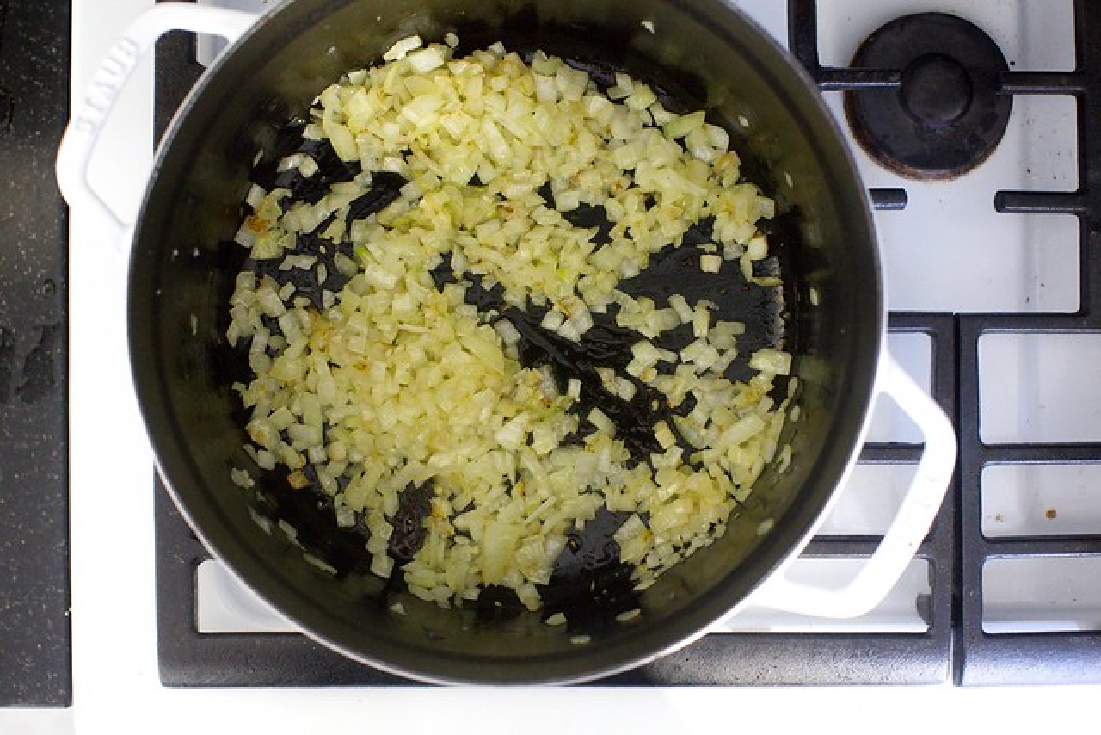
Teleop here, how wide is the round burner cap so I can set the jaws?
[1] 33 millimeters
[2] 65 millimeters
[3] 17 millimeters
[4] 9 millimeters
2

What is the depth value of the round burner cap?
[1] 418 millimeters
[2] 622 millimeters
2

